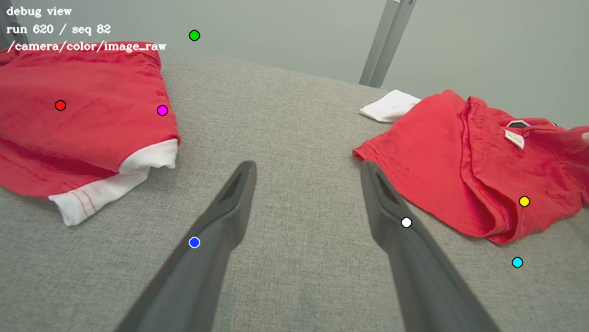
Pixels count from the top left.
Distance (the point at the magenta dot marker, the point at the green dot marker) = 0.58 m
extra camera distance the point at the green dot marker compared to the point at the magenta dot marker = 0.47 m
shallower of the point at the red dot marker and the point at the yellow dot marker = the point at the red dot marker
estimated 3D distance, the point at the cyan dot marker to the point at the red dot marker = 0.37 m
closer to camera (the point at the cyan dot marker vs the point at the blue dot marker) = the point at the blue dot marker
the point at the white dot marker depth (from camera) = 0.08 m
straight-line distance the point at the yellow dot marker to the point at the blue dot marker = 0.30 m
